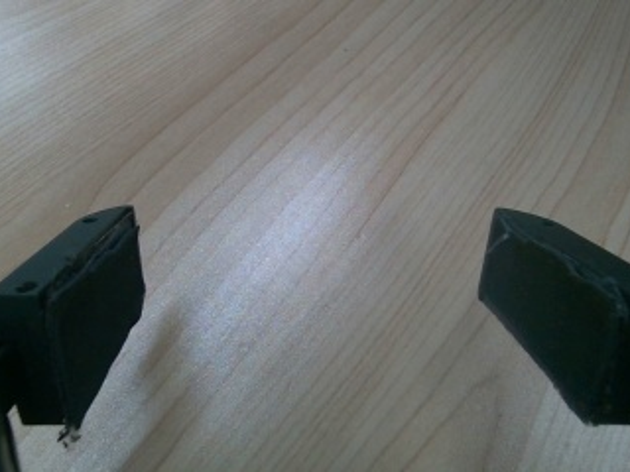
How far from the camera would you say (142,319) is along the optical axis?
0.118 metres

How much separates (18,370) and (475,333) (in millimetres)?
113

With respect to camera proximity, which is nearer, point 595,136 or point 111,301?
point 111,301

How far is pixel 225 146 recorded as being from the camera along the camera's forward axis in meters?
0.148

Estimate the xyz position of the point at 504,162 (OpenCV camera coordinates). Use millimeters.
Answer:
(68, -26, 157)

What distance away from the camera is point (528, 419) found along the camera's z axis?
118 millimetres

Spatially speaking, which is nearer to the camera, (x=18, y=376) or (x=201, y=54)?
(x=18, y=376)

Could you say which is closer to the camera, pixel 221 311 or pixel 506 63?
pixel 221 311

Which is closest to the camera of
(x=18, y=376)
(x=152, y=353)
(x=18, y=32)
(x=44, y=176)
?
(x=18, y=376)

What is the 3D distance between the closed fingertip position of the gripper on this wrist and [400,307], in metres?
0.034

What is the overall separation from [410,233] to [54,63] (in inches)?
5.77

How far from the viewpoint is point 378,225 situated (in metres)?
0.140

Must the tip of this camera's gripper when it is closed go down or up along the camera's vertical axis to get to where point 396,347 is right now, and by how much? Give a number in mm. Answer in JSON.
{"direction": "down", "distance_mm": 29}

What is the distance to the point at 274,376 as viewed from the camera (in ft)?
0.378

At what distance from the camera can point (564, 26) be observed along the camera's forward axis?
0.645 feet

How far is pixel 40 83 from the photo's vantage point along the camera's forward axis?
5.94 inches

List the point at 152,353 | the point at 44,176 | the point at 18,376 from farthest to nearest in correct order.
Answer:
the point at 44,176 → the point at 152,353 → the point at 18,376

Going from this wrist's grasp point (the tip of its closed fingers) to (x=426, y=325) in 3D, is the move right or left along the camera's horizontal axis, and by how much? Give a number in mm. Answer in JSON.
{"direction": "right", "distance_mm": 30}

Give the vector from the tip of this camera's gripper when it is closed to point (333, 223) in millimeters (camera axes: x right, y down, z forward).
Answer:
(4, -6, 26)

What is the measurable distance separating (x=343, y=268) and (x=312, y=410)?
42 millimetres

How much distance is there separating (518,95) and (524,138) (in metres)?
0.022

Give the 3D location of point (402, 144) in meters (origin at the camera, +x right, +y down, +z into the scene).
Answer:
(0.031, -0.033, 0.156)

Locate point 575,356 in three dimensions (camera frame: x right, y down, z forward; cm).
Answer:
(4.3, 2.0, 7.4)

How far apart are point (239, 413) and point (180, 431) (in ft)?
0.051

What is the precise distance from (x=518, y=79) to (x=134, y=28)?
0.516 ft

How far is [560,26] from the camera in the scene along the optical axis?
0.196 meters

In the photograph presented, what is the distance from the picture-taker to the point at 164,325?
0.387ft
